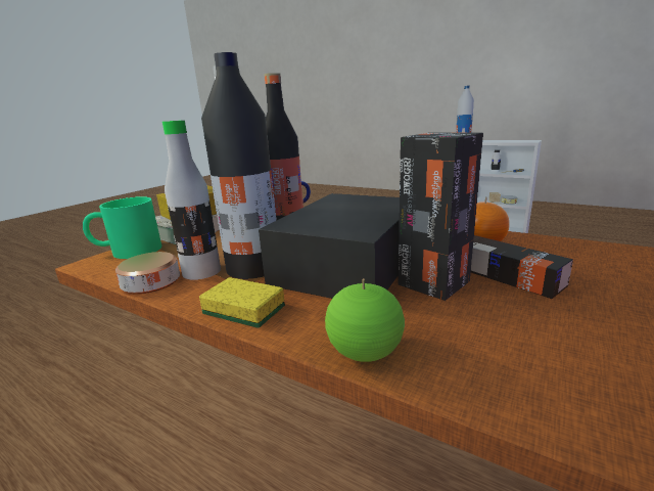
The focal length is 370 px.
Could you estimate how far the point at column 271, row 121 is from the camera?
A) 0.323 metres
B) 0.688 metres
B
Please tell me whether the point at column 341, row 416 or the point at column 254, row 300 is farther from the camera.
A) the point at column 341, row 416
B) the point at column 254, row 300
A
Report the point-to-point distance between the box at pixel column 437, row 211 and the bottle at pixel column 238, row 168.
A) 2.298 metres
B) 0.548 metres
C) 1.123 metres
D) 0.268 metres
D
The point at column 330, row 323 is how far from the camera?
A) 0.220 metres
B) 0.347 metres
B
